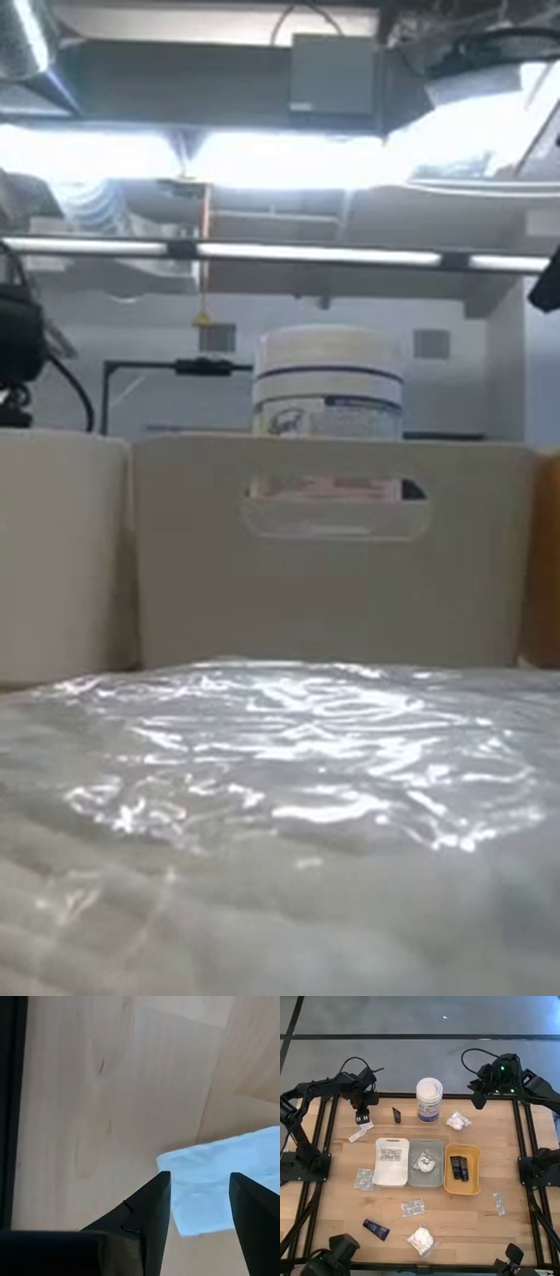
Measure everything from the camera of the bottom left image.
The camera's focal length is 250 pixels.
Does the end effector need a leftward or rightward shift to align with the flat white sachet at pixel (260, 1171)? right
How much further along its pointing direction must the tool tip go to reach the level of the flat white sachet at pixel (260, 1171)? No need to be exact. 1 inch
